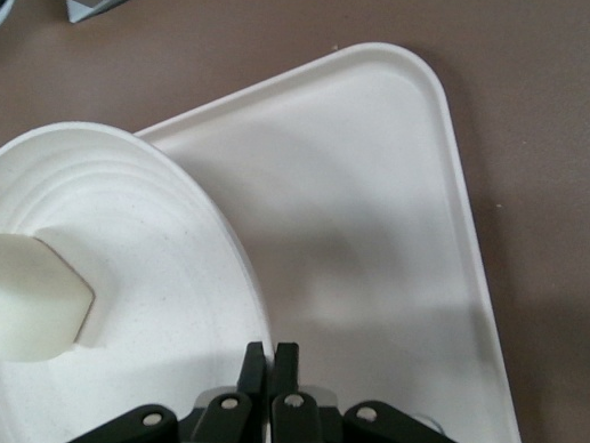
spatial distance the spot at x=233, y=65 to the tray at x=390, y=216: 11.5 cm
the spot at x=115, y=283 observed depth: 20.6 cm
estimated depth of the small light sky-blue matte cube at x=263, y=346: not in frame
